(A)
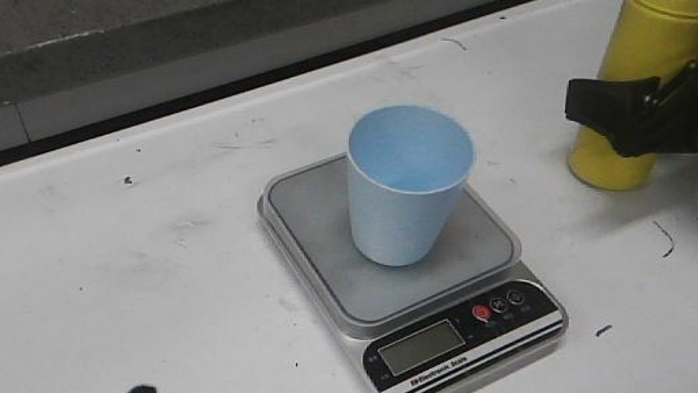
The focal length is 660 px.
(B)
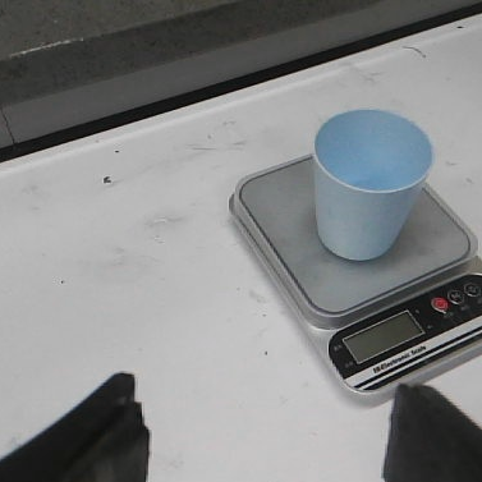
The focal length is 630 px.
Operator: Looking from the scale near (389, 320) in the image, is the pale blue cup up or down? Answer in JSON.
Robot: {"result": "up"}
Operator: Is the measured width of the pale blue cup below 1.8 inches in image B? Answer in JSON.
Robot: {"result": false}
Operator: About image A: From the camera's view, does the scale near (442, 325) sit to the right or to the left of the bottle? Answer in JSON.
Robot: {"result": "left"}
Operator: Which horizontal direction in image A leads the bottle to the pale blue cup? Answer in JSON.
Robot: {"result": "left"}
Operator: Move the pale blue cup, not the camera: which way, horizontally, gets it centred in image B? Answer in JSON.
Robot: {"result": "left"}
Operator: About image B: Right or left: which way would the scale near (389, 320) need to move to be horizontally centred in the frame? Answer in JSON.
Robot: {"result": "left"}
